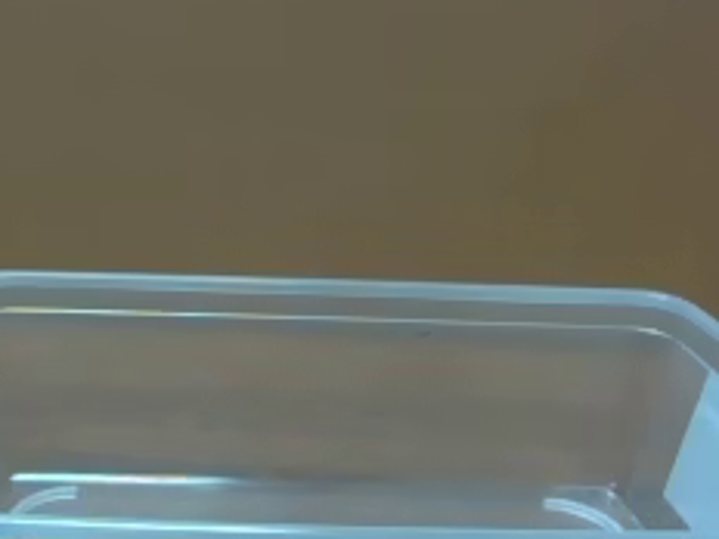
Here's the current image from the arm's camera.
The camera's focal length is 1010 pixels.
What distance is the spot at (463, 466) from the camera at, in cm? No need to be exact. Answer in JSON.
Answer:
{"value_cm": 48}
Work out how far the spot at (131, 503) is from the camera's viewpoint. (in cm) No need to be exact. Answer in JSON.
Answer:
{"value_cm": 43}
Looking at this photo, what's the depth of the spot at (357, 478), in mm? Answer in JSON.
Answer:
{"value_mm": 472}
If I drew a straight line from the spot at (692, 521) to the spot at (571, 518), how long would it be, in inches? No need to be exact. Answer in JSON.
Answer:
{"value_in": 2}
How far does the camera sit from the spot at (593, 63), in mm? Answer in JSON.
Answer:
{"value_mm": 608}
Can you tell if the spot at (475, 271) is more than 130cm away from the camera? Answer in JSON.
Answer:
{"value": false}
